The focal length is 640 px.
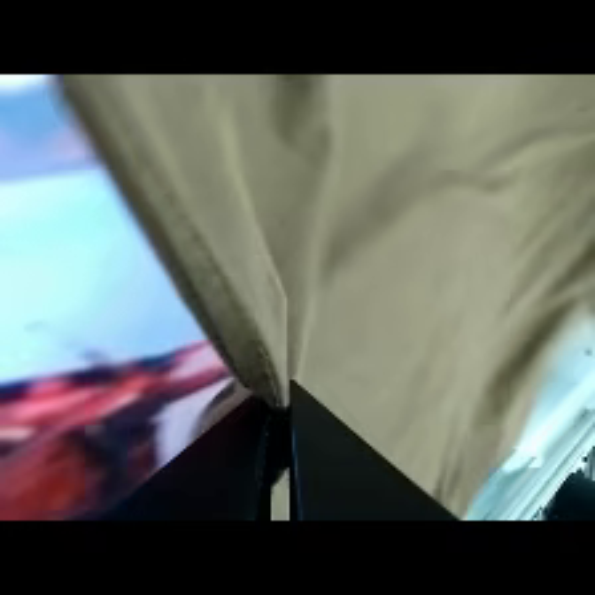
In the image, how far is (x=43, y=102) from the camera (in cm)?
23.5

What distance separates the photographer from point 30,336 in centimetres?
25.9

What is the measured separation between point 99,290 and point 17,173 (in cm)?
6.1

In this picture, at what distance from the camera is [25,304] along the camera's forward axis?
9.99 inches

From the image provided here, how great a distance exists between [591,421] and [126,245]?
0.794 m

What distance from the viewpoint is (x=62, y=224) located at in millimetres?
255

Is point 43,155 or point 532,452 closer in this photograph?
point 43,155

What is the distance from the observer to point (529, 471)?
747mm

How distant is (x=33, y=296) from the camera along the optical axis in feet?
0.837

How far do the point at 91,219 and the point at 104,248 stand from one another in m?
0.014

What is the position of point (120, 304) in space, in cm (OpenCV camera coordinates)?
(-7.0, -0.2, 28.5)

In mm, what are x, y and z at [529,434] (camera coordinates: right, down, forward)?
(281, 141, 710)

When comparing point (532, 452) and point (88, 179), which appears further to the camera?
point (532, 452)

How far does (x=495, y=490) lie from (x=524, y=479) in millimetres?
79

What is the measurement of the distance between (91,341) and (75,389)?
0.074 feet

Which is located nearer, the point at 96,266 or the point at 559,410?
the point at 96,266

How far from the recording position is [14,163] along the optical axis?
9.25 inches

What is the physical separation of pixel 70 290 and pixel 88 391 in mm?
49

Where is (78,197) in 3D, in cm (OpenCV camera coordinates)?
(-8.0, -4.4, 25.6)

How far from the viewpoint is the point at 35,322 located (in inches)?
10.22

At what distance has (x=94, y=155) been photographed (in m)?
0.254
